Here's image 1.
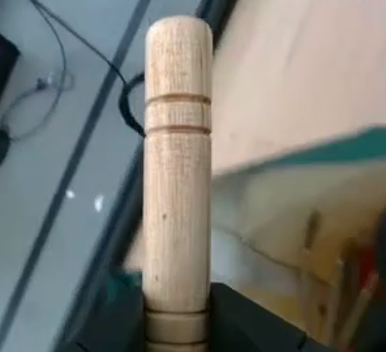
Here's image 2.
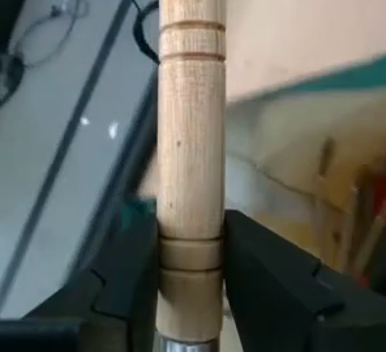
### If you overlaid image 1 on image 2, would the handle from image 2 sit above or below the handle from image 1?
above

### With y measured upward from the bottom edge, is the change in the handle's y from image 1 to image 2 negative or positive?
positive

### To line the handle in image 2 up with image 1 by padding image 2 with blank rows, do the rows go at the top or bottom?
top

